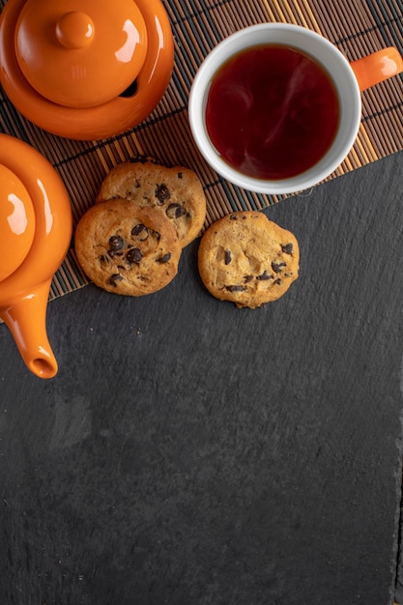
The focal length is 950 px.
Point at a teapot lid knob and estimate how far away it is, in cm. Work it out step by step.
Pixel: (74, 29)
Edge pixels: (58, 40), (91, 18)
Apparent size = sqrt((91 - 58)^2 + (40 - 18)^2) = 40 px
Physical size ≈ 1.8 cm
Depth = focal length * physical size / apparent size = 950 * 1.8 / 40 = 42.8 cm
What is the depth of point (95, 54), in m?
0.453
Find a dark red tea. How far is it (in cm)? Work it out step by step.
Pixel: (272, 112)
Edge pixels: (266, 178), (277, 45)
Apparent size = sqrt((277 - 266)^2 + (178 - 45)^2) = 133 px
Physical size ≈ 7.1 cm
Depth = focal length * physical size / apparent size = 950 * 7.1 / 133 = 50.7 cm
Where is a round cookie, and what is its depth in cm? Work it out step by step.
Pixel: (159, 193)
Edge pixels: (110, 171), (205, 214)
Apparent size = sqrt((205 - 110)^2 + (214 - 171)^2) = 104 px
Physical size ≈ 6.1 cm
Depth = focal length * physical size / apparent size = 950 * 6.1 / 104 = 55.7 cm
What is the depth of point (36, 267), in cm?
48.7
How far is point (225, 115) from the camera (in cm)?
50.6
